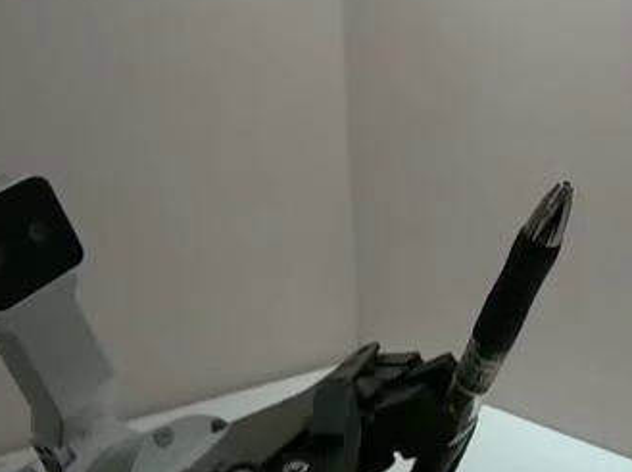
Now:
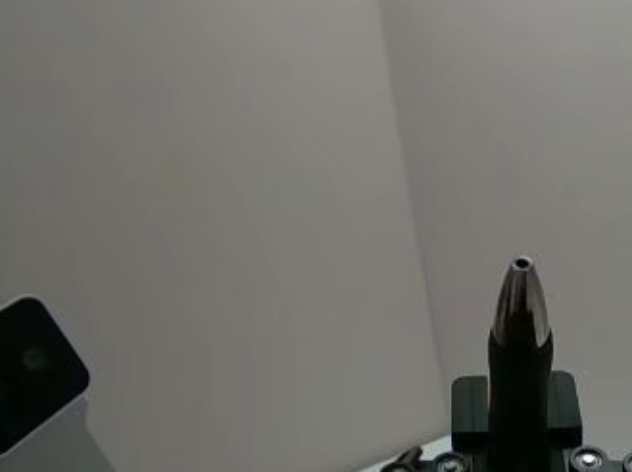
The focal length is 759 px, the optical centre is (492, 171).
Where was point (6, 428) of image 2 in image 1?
[8, 289]
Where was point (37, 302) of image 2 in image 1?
[44, 181]
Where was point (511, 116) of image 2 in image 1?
[463, 63]
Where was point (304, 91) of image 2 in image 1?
[263, 8]
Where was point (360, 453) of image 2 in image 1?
[275, 363]
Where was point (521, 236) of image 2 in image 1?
[456, 178]
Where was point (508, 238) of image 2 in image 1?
[443, 178]
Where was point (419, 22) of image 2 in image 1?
out of view
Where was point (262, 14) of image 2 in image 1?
out of view
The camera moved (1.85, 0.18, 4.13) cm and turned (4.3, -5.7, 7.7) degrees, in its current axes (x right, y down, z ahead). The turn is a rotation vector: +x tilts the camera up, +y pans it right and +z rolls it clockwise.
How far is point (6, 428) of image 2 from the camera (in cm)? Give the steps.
Same point in image 1: (8, 289)
Lens distortion: small
Corrected for the turn = (8, 289) rotated by (-4.3, 5.7, -7.7) degrees = (124, 397)
Parallax in x = 124 - 6 = 118 px
Pixels from centre = 124 - 492 = -368 px
Depth = (focal length * move right - pixels from centre * move ahead) / parallax = (759 * 1.85 - (-368) * 4.13) / 118 = (1404.15 - (-1519.84)) / 118 = 2923.99 / 118 = 24.8 cm
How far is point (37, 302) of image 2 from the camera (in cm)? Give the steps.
Same point in image 1: (44, 181)
Lens distortion: small
Corrected for the turn = (44, 181) rotated by (-4.3, 5.7, -7.7) degrees = (147, 289)
Parallax in x = 147 - 37 = 110 px
Pixels from centre = 147 - 492 = -345 px
Depth = (focal length * move right - pixels from centre * move ahead) / parallax = (759 * 1.85 - (-345) * 4.13) / 110 = (1404.15 - (-1424.85)) / 110 = 2829 / 110 = 25.7 cm
